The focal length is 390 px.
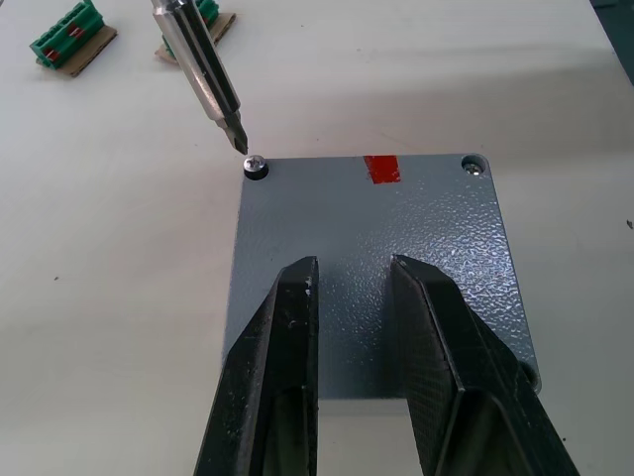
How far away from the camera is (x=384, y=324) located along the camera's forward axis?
98 mm

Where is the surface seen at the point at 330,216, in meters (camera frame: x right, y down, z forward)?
(0.004, -0.006, 0.114)

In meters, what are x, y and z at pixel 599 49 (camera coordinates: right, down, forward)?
(0.165, -0.110, 0.225)

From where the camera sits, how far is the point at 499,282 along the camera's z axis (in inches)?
4.07

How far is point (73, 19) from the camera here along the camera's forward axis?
0.741 feet

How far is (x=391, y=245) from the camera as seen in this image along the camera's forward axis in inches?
4.29

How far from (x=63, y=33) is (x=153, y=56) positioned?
0.05 meters

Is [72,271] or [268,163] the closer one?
[268,163]

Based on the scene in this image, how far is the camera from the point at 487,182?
11.8cm

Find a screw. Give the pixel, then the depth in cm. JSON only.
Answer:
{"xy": [257, 164], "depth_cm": 11.8}

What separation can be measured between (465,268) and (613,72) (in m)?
0.20

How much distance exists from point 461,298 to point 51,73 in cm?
27.3

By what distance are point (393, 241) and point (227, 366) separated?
6.2 centimetres

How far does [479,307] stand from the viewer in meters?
0.10

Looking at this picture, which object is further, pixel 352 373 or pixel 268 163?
pixel 268 163

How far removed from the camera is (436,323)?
0.218 feet

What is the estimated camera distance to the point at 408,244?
0.11 meters

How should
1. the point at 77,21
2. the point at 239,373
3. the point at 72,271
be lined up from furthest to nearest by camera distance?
the point at 77,21 → the point at 72,271 → the point at 239,373

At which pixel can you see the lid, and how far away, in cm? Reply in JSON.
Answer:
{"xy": [357, 208], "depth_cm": 11.5}
